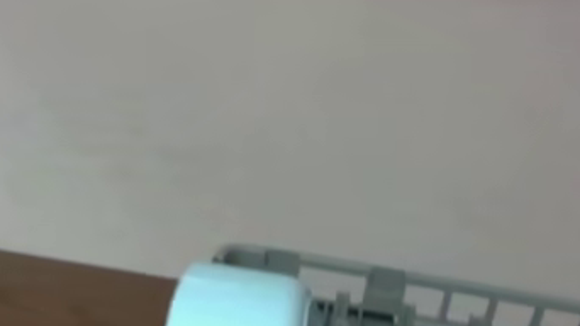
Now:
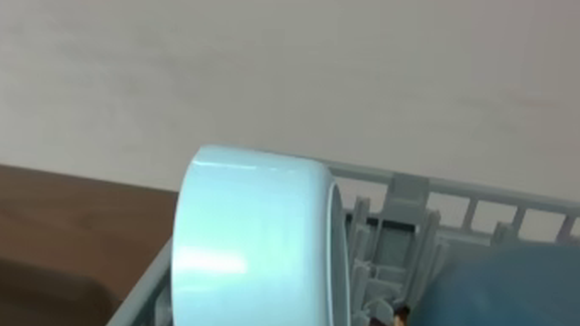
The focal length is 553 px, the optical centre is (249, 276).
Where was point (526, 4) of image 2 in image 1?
[489, 113]
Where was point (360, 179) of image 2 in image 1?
[340, 272]
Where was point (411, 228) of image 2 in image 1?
[390, 318]
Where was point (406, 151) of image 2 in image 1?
[385, 243]
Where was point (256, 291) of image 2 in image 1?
out of view
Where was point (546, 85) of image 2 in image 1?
[512, 184]
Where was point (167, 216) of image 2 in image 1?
[159, 305]
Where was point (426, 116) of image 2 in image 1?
[402, 210]
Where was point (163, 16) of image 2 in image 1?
[157, 118]
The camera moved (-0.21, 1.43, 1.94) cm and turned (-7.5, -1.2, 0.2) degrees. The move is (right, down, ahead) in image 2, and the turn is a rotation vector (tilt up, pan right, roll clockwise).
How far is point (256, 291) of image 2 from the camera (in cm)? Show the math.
In image 1: out of view, so can't triangulate
Estimated depth ≈ 17.5 cm
